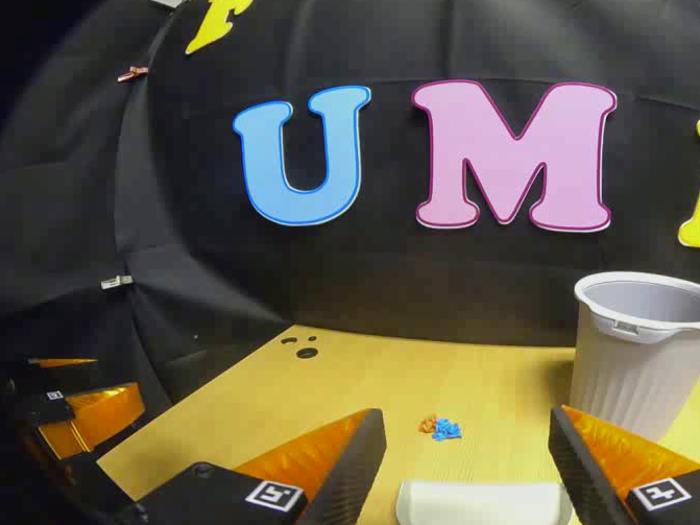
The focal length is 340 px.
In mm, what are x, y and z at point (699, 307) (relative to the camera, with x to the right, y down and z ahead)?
(474, 74, 268)

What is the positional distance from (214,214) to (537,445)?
88.7 cm

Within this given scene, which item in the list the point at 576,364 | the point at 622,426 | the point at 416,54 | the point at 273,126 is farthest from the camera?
the point at 273,126

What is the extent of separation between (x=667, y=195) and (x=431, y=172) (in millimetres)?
459

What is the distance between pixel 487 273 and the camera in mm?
602

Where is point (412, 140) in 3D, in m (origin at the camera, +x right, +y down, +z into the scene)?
(0.103, -0.259, 0.582)

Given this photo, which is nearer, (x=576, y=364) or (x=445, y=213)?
(x=576, y=364)

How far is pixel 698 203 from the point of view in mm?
351

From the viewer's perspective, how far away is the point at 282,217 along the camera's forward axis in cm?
74.2

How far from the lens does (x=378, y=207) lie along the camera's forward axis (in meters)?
0.656

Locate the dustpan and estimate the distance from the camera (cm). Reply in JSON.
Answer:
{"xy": [483, 516], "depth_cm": 25.5}

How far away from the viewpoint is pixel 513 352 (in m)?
0.619

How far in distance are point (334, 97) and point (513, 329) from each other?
2.182ft

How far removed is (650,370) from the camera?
235 millimetres

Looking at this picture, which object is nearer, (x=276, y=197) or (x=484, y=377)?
(x=484, y=377)

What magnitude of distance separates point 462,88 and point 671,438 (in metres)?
0.760

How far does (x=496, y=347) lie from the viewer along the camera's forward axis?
0.653 m

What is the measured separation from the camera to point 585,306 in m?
0.330
